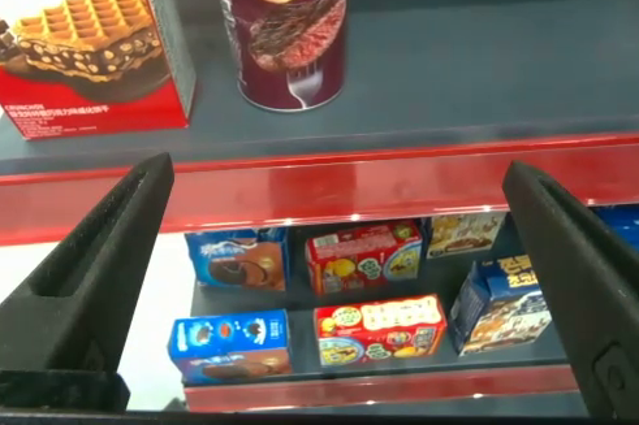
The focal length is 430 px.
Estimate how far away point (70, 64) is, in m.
0.189
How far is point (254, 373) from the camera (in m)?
0.482
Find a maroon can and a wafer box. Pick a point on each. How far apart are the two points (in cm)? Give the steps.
Maroon can: at (284, 29), depth ≈ 19.4 cm
Wafer box: at (70, 35), depth ≈ 17.9 cm
Gap in the image plane ≈ 9.0 cm
Depth gap = 19.4 − 17.9 = 1.5 cm
Total distance = √(gap in the image plane² + depth gap²) = √(9.0² + 1.5²) = 9.1 cm
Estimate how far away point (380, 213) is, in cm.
22.7
